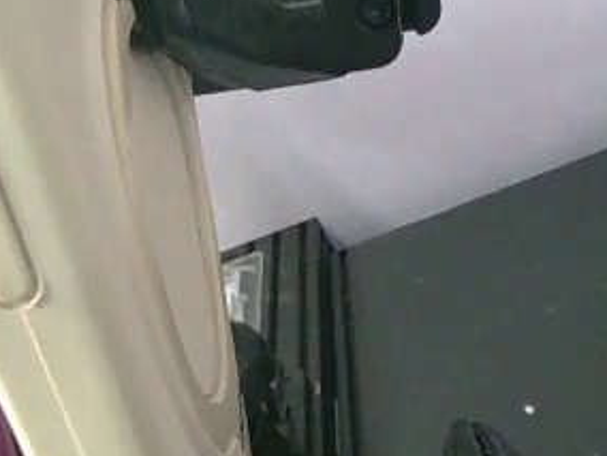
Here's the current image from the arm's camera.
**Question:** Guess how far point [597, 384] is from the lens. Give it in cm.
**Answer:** Around 55.7 centimetres.

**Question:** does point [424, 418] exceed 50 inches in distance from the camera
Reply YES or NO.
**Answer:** NO

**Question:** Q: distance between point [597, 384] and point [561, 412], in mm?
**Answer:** They're about 31 millimetres apart.

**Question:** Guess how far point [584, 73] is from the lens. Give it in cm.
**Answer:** Its depth is about 76.7 centimetres.

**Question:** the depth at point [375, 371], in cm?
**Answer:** Roughly 66.3 centimetres.

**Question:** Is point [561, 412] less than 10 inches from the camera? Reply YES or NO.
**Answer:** NO

